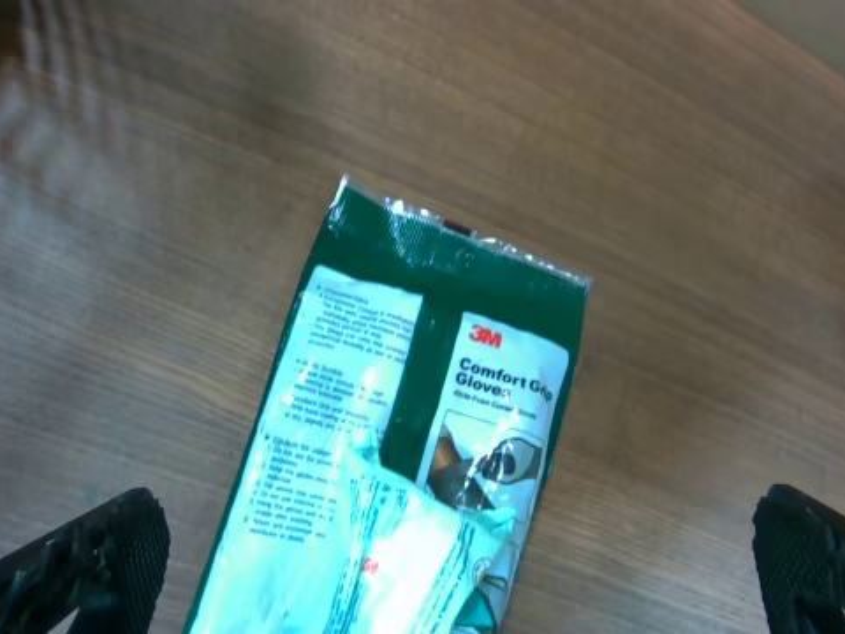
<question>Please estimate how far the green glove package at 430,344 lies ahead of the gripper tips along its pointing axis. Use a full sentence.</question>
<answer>Along the tool axis, the green glove package at 430,344 sits beyond the tool tip by 15.9cm.</answer>
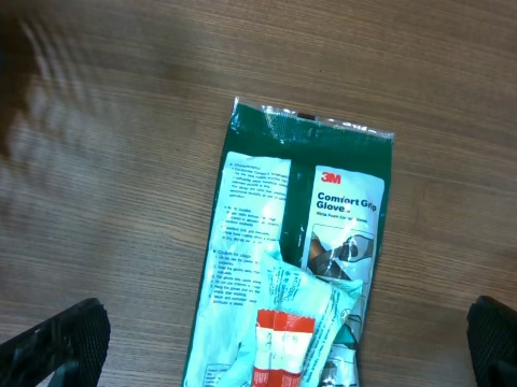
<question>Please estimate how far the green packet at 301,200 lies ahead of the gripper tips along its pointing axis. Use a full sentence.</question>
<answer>Along the tool axis, the green packet at 301,200 sits beyond the tool tip by 17.1cm.</answer>
